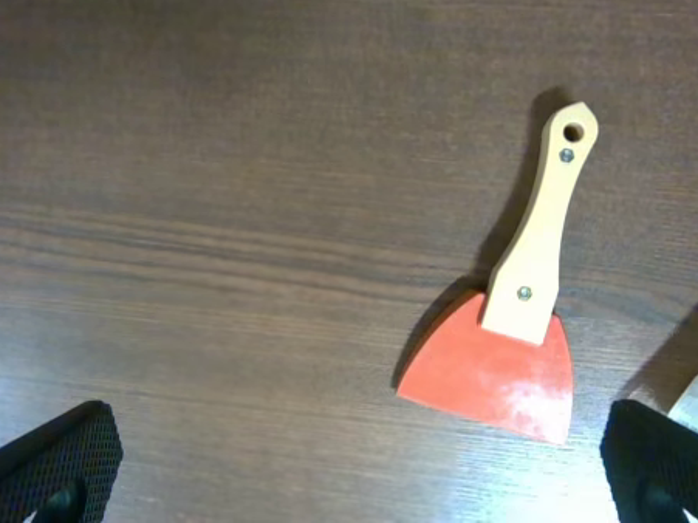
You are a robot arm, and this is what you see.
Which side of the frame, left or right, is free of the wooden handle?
left
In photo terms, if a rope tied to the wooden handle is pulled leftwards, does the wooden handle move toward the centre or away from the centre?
toward the centre
